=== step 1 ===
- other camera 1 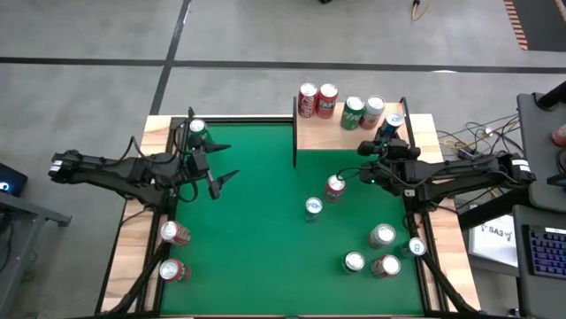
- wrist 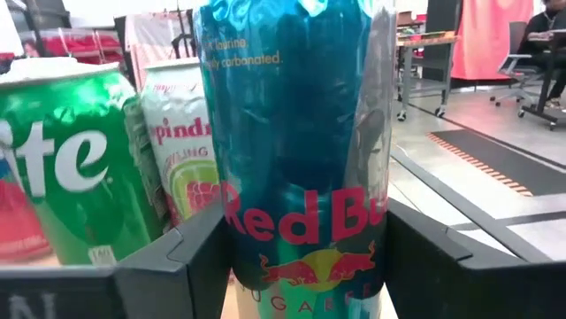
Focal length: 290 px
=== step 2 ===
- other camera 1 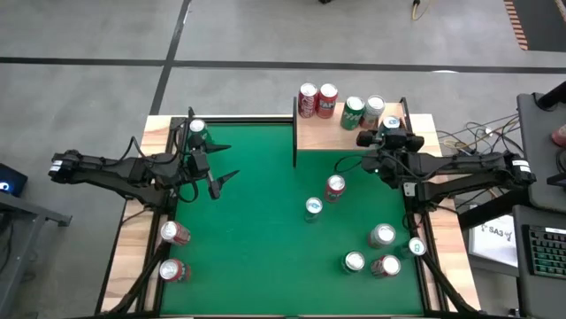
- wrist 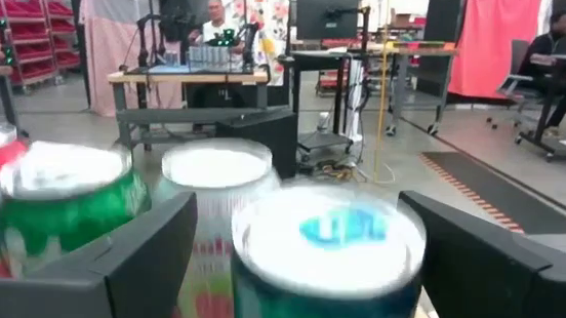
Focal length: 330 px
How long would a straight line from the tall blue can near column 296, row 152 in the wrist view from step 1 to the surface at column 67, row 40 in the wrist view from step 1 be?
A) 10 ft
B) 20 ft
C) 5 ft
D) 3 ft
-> B)
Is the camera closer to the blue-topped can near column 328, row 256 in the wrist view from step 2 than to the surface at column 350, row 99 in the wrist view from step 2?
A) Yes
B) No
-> A)
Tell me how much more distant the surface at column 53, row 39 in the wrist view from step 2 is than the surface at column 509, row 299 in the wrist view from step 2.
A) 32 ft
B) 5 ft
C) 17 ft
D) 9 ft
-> C)
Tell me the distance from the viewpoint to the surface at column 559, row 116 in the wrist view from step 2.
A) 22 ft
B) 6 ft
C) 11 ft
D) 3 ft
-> C)
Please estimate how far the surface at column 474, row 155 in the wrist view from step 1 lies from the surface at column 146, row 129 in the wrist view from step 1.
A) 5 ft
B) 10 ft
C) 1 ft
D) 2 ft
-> B)
